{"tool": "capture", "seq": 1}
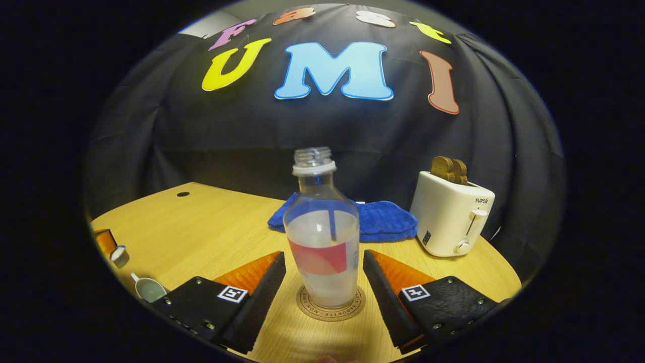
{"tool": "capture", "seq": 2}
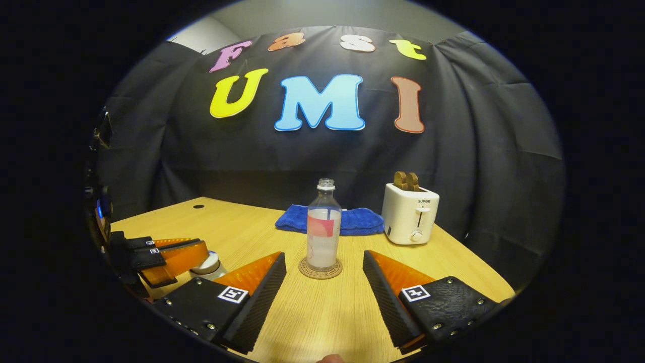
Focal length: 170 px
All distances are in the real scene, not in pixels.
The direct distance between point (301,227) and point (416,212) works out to 32.4 cm.
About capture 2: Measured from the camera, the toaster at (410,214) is 34.7 cm away.
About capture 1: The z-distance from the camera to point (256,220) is 37.6 cm.
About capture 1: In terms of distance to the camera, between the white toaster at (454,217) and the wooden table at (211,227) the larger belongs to the wooden table.
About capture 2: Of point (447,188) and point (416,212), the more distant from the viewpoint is point (447,188).
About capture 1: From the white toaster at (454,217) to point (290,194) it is 46.7 cm.
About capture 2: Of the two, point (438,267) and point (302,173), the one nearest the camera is point (438,267).
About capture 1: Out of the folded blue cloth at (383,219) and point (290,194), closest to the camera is the folded blue cloth at (383,219).
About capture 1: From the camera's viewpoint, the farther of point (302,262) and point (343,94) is point (343,94).
